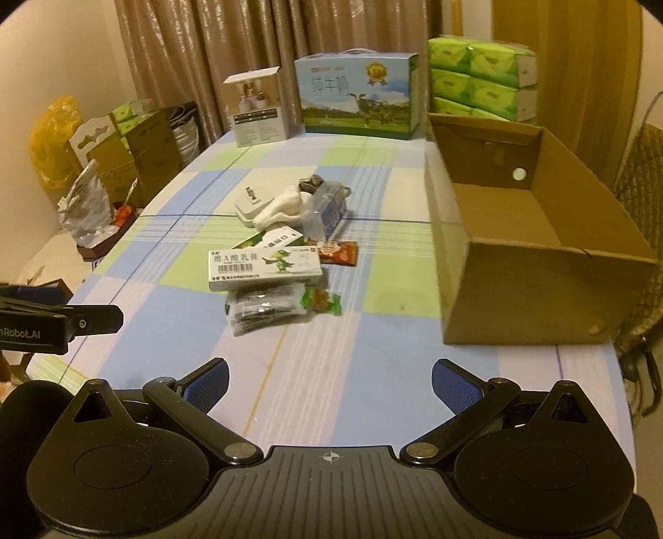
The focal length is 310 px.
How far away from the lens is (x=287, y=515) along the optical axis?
4.0 centimetres

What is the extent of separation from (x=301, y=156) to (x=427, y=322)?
0.476 meters

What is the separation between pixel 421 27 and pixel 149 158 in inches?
54.74

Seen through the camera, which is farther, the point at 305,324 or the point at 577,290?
the point at 305,324

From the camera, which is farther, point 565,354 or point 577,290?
point 565,354

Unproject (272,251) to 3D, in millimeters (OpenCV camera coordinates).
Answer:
(-65, -40, 340)

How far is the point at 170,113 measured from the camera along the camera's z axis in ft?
4.337

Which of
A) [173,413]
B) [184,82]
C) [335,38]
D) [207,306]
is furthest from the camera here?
[184,82]

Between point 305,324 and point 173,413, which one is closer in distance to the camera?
point 173,413

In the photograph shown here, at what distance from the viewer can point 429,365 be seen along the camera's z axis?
0.911ft

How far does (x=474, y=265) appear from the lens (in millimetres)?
213

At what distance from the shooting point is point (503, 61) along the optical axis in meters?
0.427

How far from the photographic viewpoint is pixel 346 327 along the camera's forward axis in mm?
320

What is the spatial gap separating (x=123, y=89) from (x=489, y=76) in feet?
6.987

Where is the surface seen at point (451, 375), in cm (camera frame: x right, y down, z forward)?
(4.7, 3.4, 11.1)

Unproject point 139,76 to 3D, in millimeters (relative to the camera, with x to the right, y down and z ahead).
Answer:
(-1208, -1328, 1333)

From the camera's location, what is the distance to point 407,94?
55.7 centimetres

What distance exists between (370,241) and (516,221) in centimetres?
23.8

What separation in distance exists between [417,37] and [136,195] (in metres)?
1.479

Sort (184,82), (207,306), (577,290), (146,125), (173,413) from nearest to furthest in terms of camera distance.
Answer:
(173,413), (577,290), (207,306), (146,125), (184,82)

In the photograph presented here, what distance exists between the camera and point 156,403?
0.232 ft

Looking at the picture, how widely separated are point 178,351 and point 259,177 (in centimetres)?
39.5

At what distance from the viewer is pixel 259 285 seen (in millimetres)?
333
